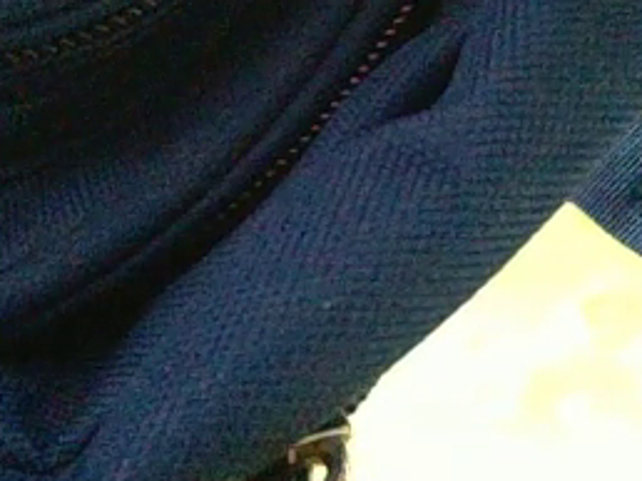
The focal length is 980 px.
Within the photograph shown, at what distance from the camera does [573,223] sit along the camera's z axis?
0.21 metres

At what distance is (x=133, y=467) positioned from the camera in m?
0.07

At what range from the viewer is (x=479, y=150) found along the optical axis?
0.08 metres

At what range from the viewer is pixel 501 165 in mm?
76

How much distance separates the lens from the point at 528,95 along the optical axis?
0.252 ft

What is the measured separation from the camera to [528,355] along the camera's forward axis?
21.1cm

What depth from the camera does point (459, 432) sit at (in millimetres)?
207

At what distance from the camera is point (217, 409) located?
0.07 metres

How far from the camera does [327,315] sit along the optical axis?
73mm
